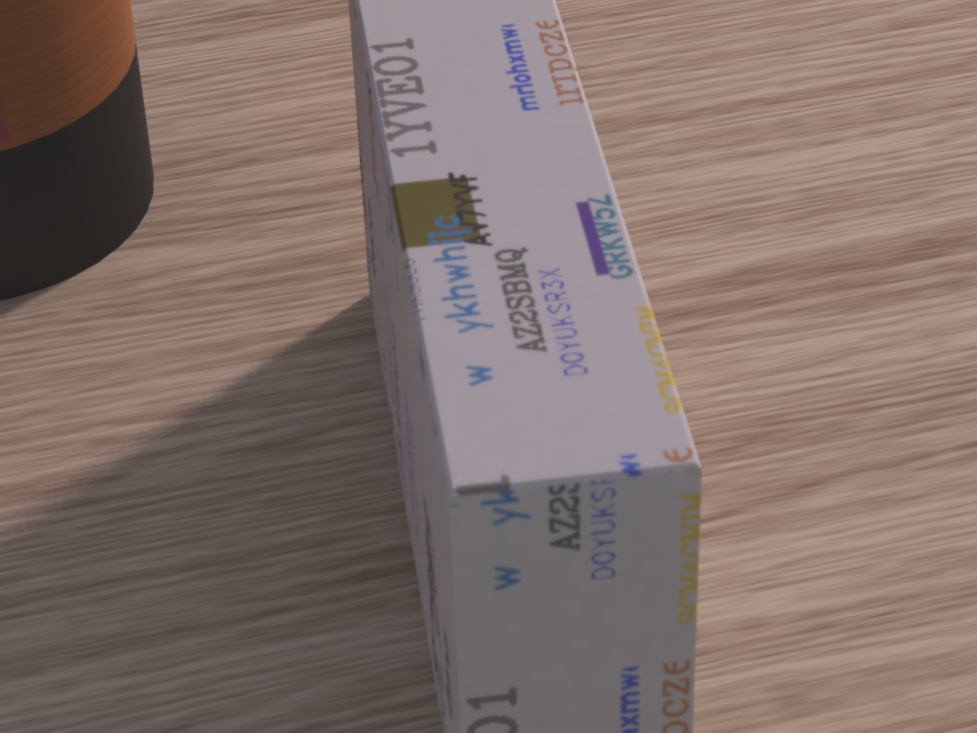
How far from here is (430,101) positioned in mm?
473

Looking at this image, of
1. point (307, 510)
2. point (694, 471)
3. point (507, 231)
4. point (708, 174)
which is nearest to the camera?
point (694, 471)

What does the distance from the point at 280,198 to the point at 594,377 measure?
21.7cm

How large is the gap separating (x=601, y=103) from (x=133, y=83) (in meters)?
0.12

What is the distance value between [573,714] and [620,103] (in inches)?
9.90

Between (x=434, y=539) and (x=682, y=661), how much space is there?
0.161ft

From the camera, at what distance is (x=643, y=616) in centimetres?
40.9

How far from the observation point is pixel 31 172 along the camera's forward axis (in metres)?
0.56

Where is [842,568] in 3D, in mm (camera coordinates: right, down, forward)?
(71, 41, 503)

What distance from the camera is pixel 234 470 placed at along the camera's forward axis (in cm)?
53.1

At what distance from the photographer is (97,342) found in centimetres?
56.7

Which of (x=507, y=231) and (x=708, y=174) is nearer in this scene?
(x=507, y=231)

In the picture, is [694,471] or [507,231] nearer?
[694,471]

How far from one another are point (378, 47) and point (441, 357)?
98mm

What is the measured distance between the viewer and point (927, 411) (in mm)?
540

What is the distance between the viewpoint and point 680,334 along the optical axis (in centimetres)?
56.3

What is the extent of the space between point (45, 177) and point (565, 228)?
172 millimetres

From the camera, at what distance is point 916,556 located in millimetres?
505

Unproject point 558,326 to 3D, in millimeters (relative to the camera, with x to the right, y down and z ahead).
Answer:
(12, -7, 418)

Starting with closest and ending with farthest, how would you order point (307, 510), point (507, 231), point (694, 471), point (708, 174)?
point (694, 471), point (507, 231), point (307, 510), point (708, 174)

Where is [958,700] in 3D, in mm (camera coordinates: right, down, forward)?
(89, 63, 474)

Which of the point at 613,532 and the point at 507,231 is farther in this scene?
the point at 507,231

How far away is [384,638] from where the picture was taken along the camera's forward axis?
1.611 ft
